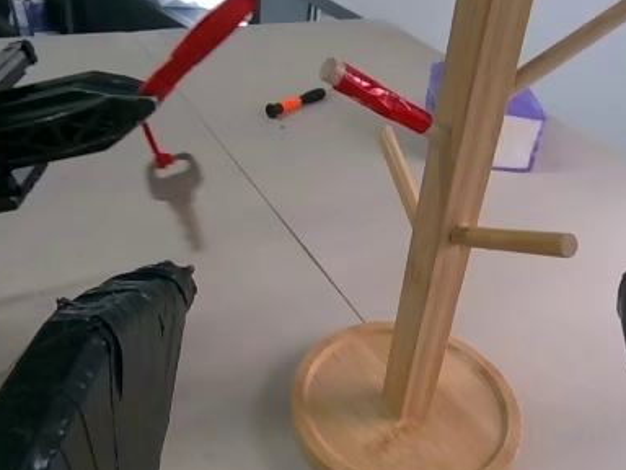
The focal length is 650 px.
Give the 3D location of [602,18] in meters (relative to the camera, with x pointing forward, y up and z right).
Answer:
(0.261, 0.090, 0.120)

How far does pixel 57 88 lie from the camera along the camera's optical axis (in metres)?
0.264

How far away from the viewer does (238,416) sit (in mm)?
351

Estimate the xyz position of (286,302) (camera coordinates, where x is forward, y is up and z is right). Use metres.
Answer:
(0.431, -0.045, -0.018)

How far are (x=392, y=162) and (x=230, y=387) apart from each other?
156mm

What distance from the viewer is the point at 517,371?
1.295ft

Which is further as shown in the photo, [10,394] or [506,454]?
[506,454]

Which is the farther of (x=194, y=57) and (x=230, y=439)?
(x=230, y=439)

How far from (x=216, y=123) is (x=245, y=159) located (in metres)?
0.078

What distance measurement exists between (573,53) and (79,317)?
24.6cm

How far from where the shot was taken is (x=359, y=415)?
1.134ft

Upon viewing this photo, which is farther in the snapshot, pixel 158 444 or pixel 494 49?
pixel 494 49

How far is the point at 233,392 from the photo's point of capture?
14.34 inches

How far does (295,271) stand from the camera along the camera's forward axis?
1.506ft

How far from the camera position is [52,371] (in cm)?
6.9

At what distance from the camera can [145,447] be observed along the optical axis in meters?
0.085

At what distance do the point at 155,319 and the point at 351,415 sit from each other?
10.71 inches

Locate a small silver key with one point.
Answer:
[171,175]
